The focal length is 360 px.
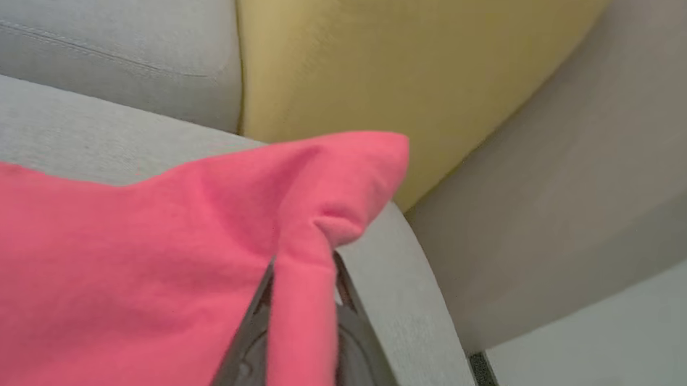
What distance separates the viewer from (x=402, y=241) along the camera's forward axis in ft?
1.241

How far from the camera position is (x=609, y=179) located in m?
0.417

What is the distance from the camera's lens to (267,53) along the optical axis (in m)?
0.417

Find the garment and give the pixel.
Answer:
(54, 292)

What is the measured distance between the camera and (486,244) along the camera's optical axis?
19.97 inches

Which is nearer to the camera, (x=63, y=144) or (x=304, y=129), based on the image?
(x=63, y=144)

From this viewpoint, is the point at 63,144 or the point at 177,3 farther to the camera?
the point at 177,3

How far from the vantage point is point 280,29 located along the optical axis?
1.298 ft

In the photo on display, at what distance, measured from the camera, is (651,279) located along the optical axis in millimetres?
481

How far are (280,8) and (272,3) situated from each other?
0.086 feet

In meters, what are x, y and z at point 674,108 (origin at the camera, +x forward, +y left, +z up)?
(0.395, -0.330, 0.084)

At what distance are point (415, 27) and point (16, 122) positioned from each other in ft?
1.132

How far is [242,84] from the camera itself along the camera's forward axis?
0.475m

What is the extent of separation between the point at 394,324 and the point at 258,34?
360 millimetres

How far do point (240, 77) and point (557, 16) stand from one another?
0.361m

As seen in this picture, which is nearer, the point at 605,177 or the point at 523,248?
the point at 605,177

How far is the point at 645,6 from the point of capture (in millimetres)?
426

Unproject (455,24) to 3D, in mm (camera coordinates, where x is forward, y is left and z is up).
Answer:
(377, -106, 161)
